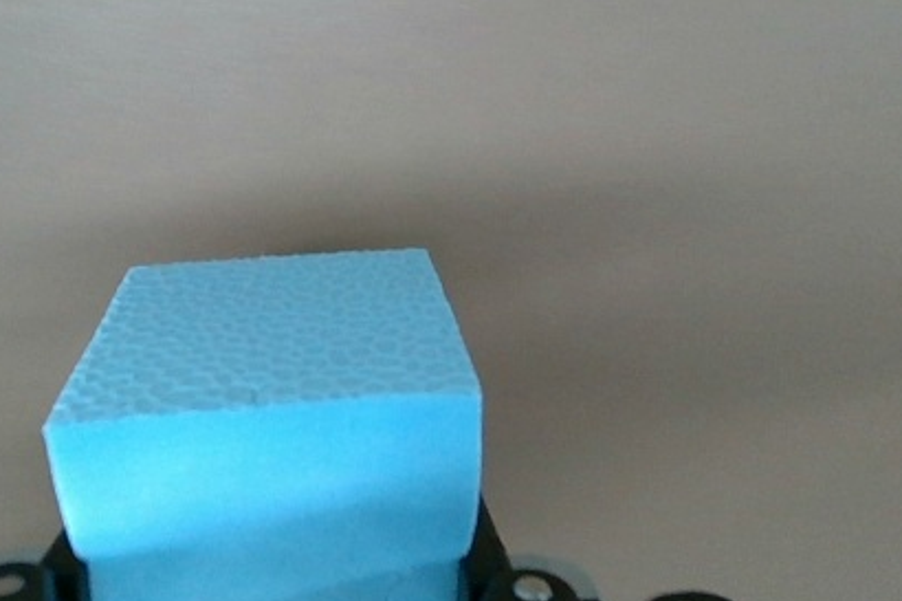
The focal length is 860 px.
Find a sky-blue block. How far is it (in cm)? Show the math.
Location: (260, 432)
Opposite edges: (53, 475), (478, 475)
Size in the image = 478 - 53 = 425 px
True size: about 6.1 cm
Depth = focal length * true size / size in the image = 860 * 6.1 / 425 = 12.3 cm
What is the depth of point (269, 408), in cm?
12.2
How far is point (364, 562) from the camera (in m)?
0.128
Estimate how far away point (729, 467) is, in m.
0.272
